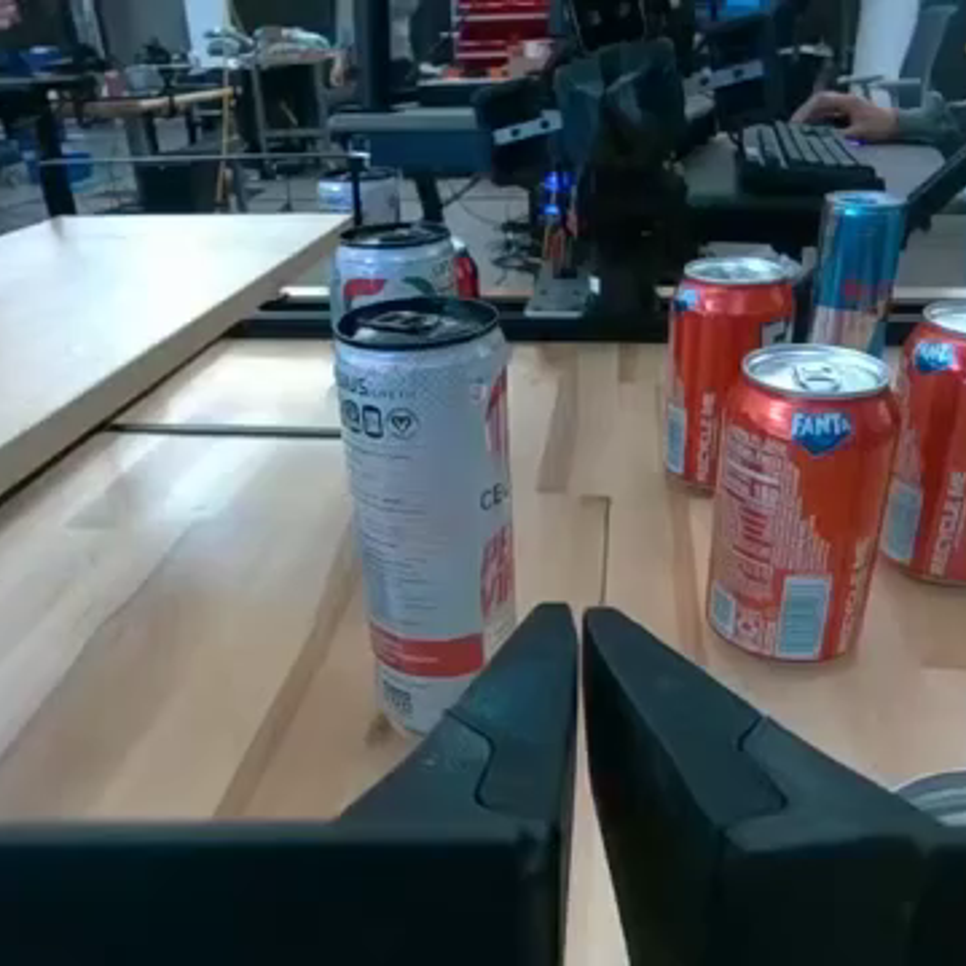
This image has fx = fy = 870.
The approach depth from the fingertips to the silver can located at <393, 256> is about 0.31 m.
The silver can located at <393, 256> is positioned to the gripper's left.
